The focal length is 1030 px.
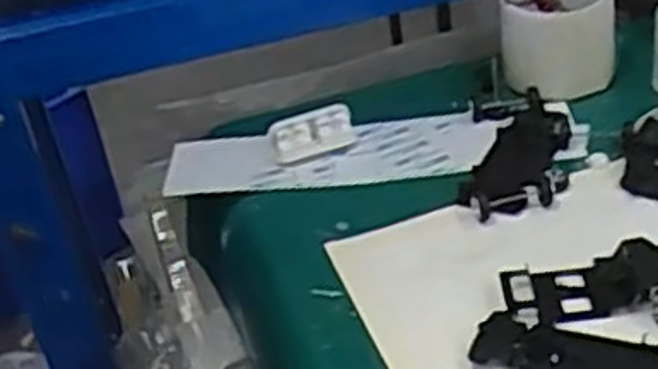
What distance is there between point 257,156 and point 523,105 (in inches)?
7.96

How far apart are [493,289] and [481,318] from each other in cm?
2.4

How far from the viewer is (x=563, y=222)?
646 millimetres

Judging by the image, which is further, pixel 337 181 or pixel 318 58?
pixel 318 58

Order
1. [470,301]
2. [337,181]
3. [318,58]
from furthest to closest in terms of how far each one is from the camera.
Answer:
1. [318,58]
2. [337,181]
3. [470,301]

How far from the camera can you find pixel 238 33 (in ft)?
2.590

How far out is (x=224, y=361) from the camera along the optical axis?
945 mm

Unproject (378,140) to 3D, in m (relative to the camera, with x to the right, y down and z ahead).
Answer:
(0.037, -0.032, 0.768)

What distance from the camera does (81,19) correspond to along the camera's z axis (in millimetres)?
776

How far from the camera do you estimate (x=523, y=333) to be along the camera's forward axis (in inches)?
21.97

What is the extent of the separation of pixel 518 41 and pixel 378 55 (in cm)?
43.2

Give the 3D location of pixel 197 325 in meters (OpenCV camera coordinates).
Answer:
(-0.119, 0.130, 0.961)

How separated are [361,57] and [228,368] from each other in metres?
0.399

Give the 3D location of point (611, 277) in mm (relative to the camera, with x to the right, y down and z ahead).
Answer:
(165, 54, 586)

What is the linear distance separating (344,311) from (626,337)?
0.168 metres

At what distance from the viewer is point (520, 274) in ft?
1.956

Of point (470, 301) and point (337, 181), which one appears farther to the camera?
point (337, 181)

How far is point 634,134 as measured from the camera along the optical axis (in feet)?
2.320

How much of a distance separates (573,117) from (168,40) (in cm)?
29.8

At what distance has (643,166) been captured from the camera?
66.0cm

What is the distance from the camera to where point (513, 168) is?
2.278 ft

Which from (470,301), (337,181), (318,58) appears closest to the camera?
(470,301)
